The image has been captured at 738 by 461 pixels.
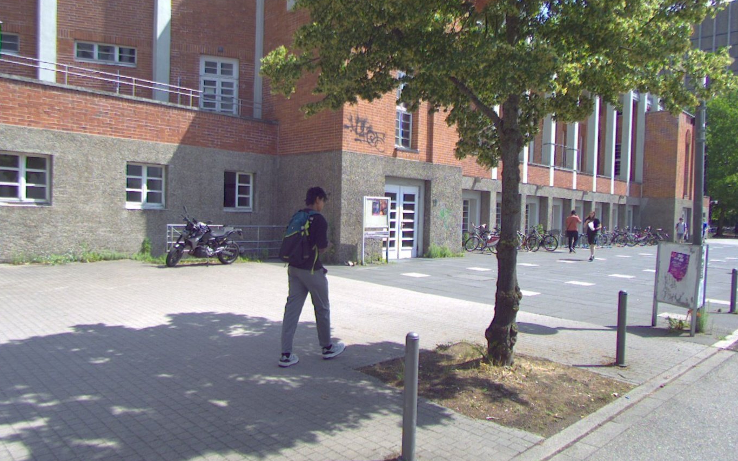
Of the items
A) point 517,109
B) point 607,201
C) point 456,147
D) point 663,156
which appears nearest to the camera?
point 517,109

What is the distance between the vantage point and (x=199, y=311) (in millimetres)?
7416

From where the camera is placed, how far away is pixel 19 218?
1139cm

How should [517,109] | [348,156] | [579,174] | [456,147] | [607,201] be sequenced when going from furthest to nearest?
1. [607,201]
2. [579,174]
3. [348,156]
4. [456,147]
5. [517,109]

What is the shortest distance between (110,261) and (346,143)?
6.87 metres

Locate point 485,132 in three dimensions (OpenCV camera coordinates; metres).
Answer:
(1.33, -1.08, 6.32)

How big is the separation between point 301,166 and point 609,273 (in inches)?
364

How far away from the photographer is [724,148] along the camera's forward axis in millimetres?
68869

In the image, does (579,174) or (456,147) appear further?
(579,174)

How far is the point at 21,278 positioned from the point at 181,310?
4291 mm

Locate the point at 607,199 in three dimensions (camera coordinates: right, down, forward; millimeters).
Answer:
(14738, -1865, 35125)

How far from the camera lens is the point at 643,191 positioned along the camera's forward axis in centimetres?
3988

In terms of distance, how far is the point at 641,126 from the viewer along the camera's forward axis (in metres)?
40.4

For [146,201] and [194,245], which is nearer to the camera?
[194,245]

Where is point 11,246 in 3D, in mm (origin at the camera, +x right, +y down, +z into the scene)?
(-8024, 344, 11291)

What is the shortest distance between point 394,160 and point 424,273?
14.6 ft

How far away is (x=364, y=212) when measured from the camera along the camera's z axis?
14.8 m

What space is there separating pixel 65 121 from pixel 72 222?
2.32 metres

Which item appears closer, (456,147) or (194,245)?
(456,147)

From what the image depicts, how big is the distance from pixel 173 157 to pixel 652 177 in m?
36.2

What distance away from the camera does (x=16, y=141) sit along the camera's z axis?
1129cm

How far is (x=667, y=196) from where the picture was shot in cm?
3950

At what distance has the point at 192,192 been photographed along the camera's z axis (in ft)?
47.9
